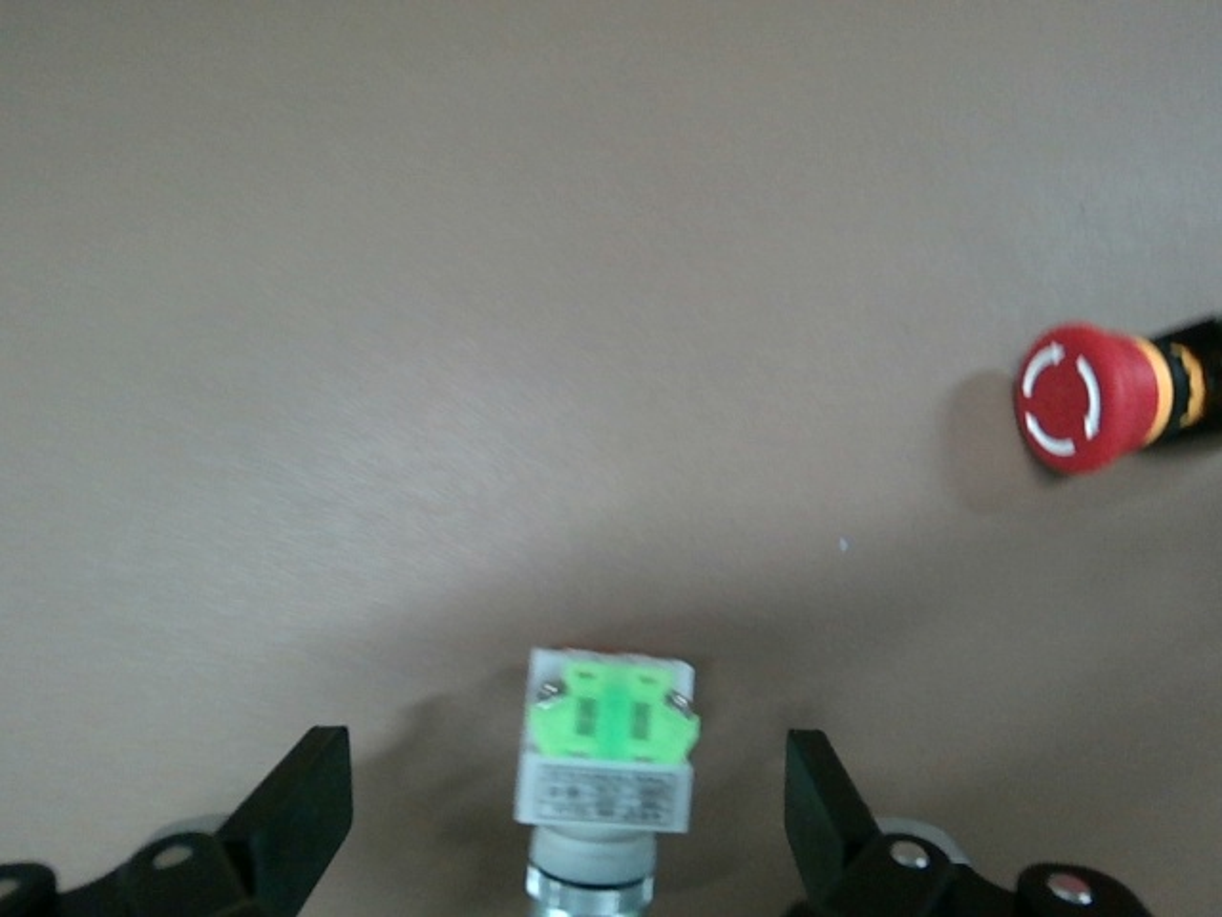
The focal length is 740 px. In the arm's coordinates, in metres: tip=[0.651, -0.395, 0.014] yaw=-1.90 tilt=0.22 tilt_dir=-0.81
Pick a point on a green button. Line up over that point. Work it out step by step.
Green button: at (608, 763)
Spot straight below the gripper: (570, 746)
Gap right in the image ~ 0.008 m
Gap up in the image ~ -0.004 m
Image right, in the arm's axes = (cos(yaw), sin(yaw)) = (cos(-1.90), sin(-1.90)) = (-0.323, -0.946)
Image up, in the arm's axes = (-sin(yaw), cos(yaw)) = (0.946, -0.323)
Move = gap right * image right + gap up * image up = 0.008 * (-0.323, -0.946) + (-0.004) * (0.946, -0.323) = (-0.006, -0.006) m
New position = tip + move = (0.651, -0.395) + (-0.006, -0.006) = (0.645, -0.401) m
Length of the move = sqrt((-0.006)**2 + (-0.006)**2) = 0.008 m
Lined up before the move (within 0.02 m)? 0.008 < 0.02, so yes
